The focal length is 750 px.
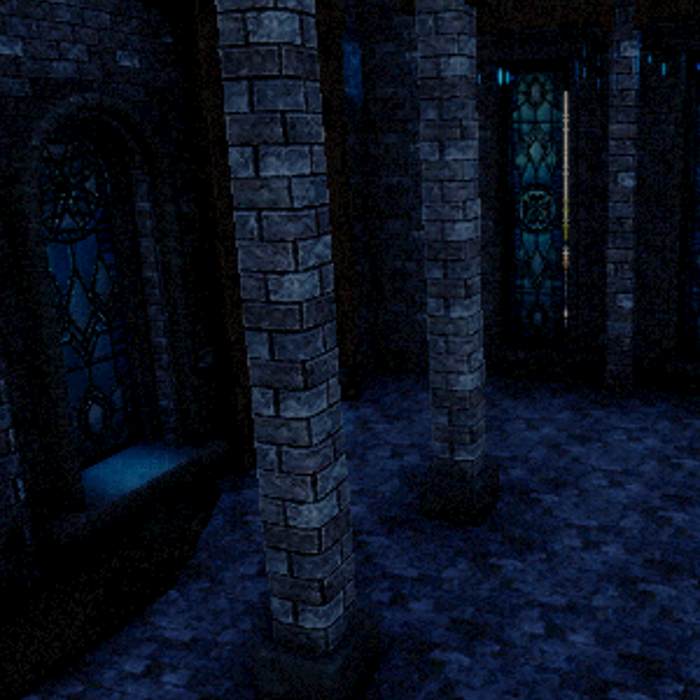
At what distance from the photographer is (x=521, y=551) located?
25.3 feet

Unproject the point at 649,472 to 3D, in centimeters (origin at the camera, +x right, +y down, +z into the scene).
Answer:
(385, 156, 909)

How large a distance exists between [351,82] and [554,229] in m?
4.23

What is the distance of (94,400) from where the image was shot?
30.0 ft

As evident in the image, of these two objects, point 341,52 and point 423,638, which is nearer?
point 423,638

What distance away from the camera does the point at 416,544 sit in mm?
8087

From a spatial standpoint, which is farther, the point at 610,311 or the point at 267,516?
the point at 610,311

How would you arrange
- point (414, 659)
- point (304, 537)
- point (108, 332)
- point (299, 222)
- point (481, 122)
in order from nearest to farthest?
1. point (299, 222)
2. point (304, 537)
3. point (414, 659)
4. point (108, 332)
5. point (481, 122)

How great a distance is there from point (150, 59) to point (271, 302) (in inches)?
197

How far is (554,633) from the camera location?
6.41 meters

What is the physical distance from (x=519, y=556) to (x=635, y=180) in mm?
6415

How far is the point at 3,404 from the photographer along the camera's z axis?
763 cm

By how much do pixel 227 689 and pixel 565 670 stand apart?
8.84ft

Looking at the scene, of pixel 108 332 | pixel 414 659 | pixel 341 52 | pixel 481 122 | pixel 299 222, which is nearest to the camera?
pixel 299 222

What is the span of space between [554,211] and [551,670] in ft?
26.7

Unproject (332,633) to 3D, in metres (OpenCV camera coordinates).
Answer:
(-0.07, 2.08, 5.76)

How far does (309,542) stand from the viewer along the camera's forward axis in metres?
5.51

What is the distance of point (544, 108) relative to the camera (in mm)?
11799

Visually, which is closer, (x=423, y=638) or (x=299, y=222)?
(x=299, y=222)

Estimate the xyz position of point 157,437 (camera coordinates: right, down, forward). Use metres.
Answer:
(-2.26, 1.04, 9.87)

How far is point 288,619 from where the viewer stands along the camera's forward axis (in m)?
5.82

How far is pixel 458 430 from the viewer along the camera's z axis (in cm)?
816

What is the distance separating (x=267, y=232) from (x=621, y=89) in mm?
7989
